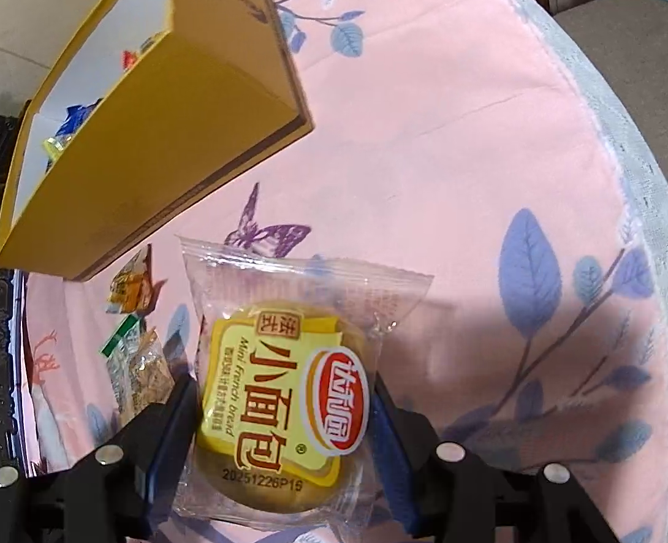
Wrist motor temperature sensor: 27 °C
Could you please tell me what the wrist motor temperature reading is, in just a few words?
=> It is 27 °C.
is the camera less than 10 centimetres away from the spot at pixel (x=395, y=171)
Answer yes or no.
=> No.
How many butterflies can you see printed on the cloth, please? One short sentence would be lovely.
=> There is one butterfly visible on the cloth.
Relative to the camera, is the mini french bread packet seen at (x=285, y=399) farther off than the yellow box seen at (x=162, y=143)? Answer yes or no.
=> No.
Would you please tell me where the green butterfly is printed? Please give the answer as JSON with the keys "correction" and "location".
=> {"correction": "The butterfly is purple, not green.", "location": "on the cloth, just above the bread packet"}
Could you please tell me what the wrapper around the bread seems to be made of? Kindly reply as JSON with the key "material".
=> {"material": "clear plastic"}
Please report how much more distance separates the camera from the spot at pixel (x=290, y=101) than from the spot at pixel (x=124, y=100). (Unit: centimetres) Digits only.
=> 5.4
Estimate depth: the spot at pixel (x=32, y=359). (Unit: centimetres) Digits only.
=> 43.8
